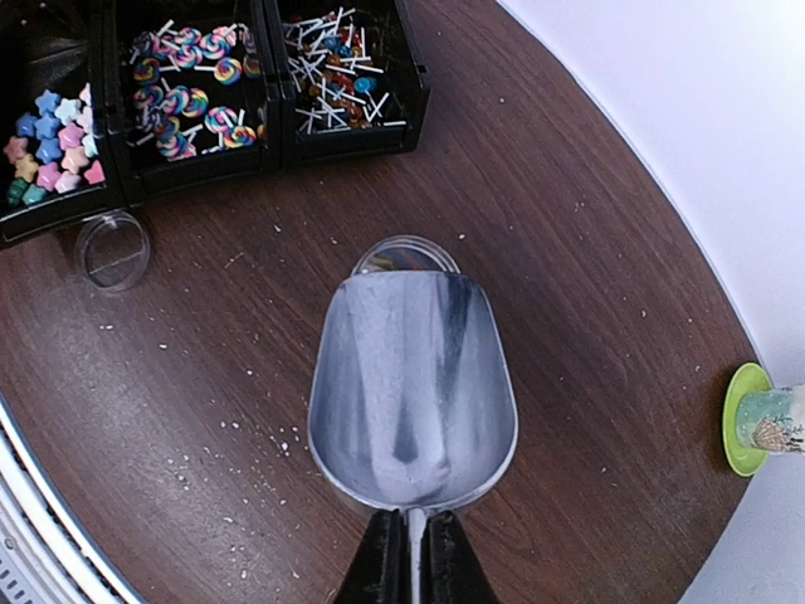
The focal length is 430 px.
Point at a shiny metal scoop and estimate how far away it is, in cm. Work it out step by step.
Position in the image: (411, 424)
Edges: (315, 381), (514, 401)
Span in the image = sqrt((514 - 315)^2 + (401 - 381)^2) = 200 px
Physical span ≈ 5.9 cm
Distance = focal length * physical span / span in the image = 430 * 5.9 / 200 = 12.7 cm
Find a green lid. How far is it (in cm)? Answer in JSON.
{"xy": [750, 378], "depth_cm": 44.1}
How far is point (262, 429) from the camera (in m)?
0.298
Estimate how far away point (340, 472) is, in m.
0.104
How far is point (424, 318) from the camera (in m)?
0.145
